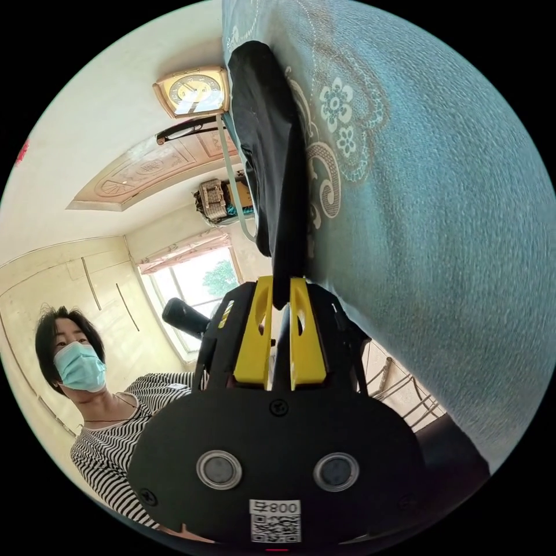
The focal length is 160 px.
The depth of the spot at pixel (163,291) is 3.54 m.
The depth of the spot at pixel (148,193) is 1.66 m.
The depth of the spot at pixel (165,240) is 2.91 m.
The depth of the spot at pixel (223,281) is 3.64 m.
